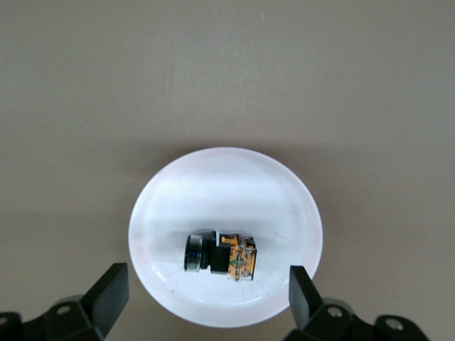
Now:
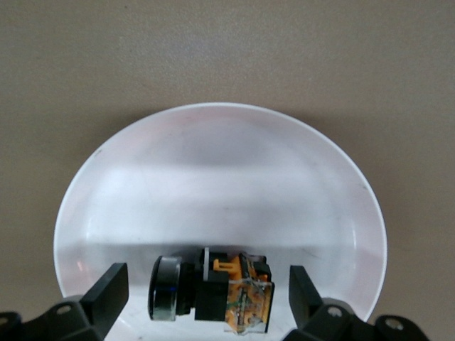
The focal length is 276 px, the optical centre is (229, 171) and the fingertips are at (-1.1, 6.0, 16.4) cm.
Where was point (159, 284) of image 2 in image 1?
[190, 250]
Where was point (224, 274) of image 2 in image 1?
[228, 244]
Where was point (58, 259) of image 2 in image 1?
[131, 235]
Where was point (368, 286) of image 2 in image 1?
[312, 253]
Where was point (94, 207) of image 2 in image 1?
[151, 205]
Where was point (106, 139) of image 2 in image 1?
[163, 166]
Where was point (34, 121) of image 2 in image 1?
[119, 152]
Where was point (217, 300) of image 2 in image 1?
[224, 259]
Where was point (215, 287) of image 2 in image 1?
[222, 250]
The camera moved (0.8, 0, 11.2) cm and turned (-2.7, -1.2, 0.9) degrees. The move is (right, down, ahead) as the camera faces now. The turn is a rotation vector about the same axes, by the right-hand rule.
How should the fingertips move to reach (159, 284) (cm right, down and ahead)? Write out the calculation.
Same point in image 1: (190, 250)
Lens distortion: small
With the camera's turn undone = (190, 250) rotated by (2.7, 1.2, -0.9) degrees = (197, 236)
Shift in y = 236 − 284 = -48 px
Pixels from centre = 236 − 171 = 65 px
Depth = (focal length × move down − pixels from centre × move ahead) / shift = (276 × 0 − 65 × 11.2) / (-48) = (0 − 728) / (-48) = -728 / (-48) = 15.2 cm
Right of the camera = (x − centre x) × depth / focal length = (159 − 229) × 15.2 / 276 = -3.9 cm
Down from the camera = (y − centre y) × depth / focal length = (284 − 171) × 15.2 / 276 = 6.2 cm
From the fingertips = (right, down, depth) − fingertips = (-3.9, 6.2, 15.2) − (-1.1, 6.0, 16.4) = (-2.8, 0.2, -1.2) cm
Is that point where the fingertips would close? maybe
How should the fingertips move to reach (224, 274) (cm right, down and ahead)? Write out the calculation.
Same point in image 1: (228, 244)
Lens distortion: small
With the camera's turn undone = (228, 244) rotated by (2.7, 1.2, -0.9) degrees = (235, 230)
Shift in y = 230 − 274 = -44 px
Pixels from centre = 230 − 171 = 59 px
Depth = (focal length × move down − pixels from centre × move ahead) / shift = (276 × 0 − 59 × 11.2) / (-44) = (0 − 660.8) / (-44) = -660.8 / (-44) = 15.0 cm
Right of the camera = (x − centre x) × depth / focal length = (224 − 229) × 15.0 / 276 = -0.3 cm
Down from the camera = (y − centre y) × depth / focal length = (274 − 171) × 15.0 / 276 = 5.6 cm
From the fingertips = (right, down, depth) − fingertips = (-0.3, 5.6, 15.0) − (-1.1, 6.0, 16.4) = (0.8, -0.4, -1.4) cm
Is that point where the fingertips would close? yes
